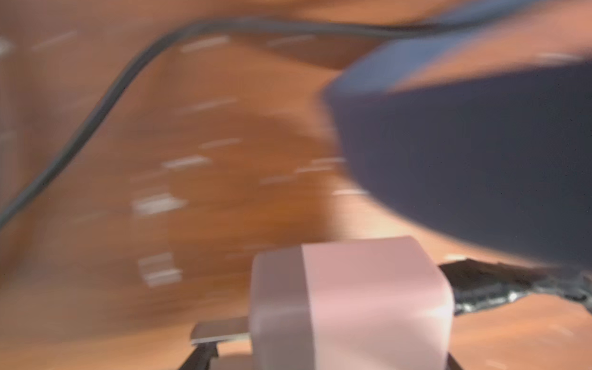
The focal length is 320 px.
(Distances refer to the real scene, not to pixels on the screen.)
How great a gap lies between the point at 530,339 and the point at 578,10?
0.16 m

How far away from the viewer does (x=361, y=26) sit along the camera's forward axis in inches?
4.28

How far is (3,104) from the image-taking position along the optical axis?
0.283 ft

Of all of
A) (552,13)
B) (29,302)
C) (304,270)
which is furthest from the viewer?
(552,13)

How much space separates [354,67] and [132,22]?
69 millimetres

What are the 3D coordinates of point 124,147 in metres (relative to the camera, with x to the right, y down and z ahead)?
(-0.049, -0.010, 0.096)

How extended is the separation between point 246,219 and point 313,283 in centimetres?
4.6

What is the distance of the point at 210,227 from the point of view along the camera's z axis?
110mm

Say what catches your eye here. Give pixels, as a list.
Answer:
- pink plug cube (357, 331)

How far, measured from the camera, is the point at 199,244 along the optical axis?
11.0cm

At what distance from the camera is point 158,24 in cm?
9.1

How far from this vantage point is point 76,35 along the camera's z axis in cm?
8.7

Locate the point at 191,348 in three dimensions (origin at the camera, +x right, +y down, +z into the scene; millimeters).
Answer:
(-36, 54, 119)

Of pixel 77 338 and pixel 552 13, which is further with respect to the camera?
pixel 552 13

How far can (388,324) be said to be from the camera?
70 mm

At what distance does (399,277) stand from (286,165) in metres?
0.06

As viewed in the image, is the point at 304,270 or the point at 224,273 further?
the point at 224,273

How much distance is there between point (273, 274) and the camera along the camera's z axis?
76 millimetres
